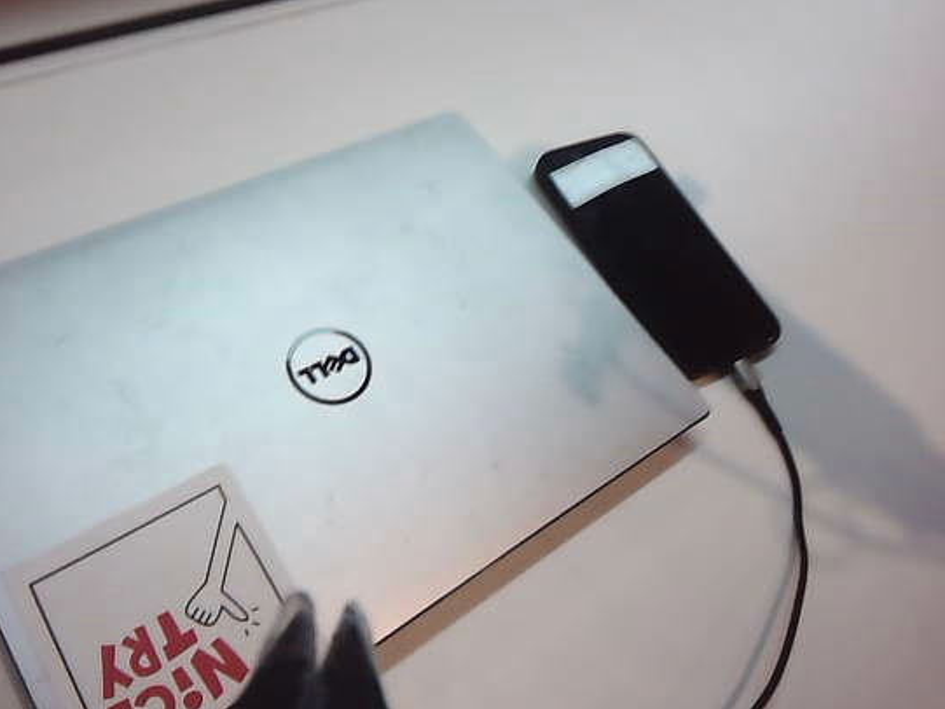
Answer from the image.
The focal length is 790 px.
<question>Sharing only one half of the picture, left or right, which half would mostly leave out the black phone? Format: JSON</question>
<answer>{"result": "left"}</answer>
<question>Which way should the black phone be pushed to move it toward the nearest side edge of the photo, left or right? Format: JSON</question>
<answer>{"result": "right"}</answer>
